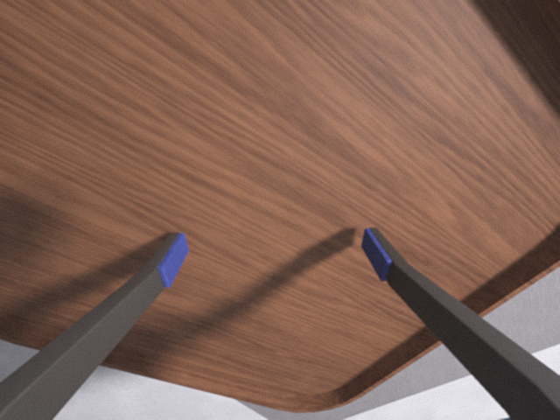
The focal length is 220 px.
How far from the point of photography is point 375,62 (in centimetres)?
8.8

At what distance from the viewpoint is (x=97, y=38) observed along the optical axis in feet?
0.262

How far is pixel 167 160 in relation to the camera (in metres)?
0.101

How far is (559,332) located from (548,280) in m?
0.078

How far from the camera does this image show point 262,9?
0.258 feet

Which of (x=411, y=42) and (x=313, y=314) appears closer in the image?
(x=411, y=42)

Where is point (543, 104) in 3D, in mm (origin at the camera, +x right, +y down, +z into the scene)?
(119, -48, 99)

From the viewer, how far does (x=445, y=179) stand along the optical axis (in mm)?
113

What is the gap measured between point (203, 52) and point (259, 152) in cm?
4.3

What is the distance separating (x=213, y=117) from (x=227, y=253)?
72 mm

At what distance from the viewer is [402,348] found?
178mm

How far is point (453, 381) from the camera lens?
21.7 centimetres

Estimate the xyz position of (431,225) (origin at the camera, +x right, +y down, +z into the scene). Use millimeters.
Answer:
(87, 9, 126)

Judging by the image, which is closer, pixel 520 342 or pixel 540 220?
pixel 540 220

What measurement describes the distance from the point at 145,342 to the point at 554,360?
367 mm

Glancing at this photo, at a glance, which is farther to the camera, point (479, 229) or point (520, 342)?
point (520, 342)

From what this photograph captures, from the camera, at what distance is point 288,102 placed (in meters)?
0.093

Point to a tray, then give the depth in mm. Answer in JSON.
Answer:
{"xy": [274, 178], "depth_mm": 108}
